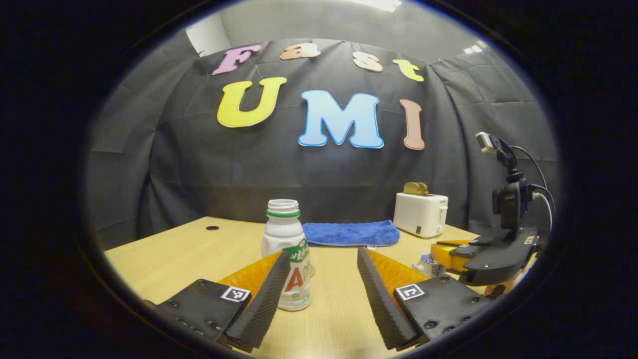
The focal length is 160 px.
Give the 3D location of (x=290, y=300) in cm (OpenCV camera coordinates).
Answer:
(-4.5, 20.2, 17.3)

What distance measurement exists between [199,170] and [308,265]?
74.3cm

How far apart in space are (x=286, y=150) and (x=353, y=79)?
1.921 ft

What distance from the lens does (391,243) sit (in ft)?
1.50

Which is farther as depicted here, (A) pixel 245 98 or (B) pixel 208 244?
(A) pixel 245 98

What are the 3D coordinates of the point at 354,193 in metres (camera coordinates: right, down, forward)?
(0.150, 0.056, 0.683)

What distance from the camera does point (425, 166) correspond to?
0.72m

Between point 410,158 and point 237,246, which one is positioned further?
point 410,158

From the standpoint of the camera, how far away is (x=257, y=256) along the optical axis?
380mm

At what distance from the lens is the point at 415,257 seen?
348 mm

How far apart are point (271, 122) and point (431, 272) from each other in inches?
31.30

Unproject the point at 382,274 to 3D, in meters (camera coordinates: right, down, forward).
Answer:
(0.044, 0.074, 0.089)

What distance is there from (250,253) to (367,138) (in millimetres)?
686

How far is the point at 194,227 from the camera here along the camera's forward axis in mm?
510

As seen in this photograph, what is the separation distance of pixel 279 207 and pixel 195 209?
29.76 inches

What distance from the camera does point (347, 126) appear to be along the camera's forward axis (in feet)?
2.21

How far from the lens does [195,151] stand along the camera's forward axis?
61.3cm

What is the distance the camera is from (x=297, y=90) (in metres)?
0.66

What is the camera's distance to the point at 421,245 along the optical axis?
0.42 m

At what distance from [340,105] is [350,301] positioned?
0.81 meters

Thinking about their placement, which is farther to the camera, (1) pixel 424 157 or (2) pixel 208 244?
(1) pixel 424 157
